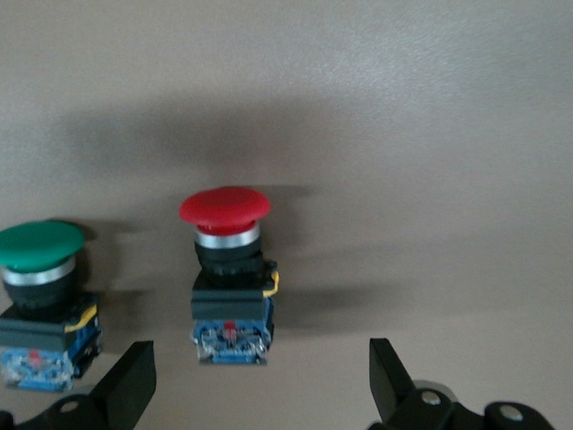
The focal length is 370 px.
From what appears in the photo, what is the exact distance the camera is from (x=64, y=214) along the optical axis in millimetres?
185

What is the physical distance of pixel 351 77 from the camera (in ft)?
0.527

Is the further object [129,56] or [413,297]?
[413,297]

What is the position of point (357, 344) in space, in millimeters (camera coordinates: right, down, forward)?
(39, 71, 201)

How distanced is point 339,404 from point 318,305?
6.6 cm

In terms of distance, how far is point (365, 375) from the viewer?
20.6 cm

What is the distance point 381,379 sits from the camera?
0.128 meters

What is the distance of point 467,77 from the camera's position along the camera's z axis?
158 millimetres

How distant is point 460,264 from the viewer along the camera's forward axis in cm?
18.4

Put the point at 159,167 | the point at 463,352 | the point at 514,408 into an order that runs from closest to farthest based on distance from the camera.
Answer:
1. the point at 514,408
2. the point at 159,167
3. the point at 463,352

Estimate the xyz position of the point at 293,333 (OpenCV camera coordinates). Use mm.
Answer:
(4, 65, 201)

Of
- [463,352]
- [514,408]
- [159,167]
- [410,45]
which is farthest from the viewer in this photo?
[463,352]

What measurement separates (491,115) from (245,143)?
11.2 centimetres

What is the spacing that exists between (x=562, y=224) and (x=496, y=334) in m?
0.066

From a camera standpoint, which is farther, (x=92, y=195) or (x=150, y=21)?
(x=92, y=195)

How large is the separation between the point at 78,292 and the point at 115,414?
103 mm

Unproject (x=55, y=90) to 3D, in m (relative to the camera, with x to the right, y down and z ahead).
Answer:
(-0.107, -0.058, 0.167)

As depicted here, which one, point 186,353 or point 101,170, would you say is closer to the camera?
point 101,170

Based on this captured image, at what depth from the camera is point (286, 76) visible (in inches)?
6.36

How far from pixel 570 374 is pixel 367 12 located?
21.8cm

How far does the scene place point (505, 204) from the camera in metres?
0.174

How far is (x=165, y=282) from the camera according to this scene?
0.195 metres

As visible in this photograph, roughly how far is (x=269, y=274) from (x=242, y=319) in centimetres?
2.4
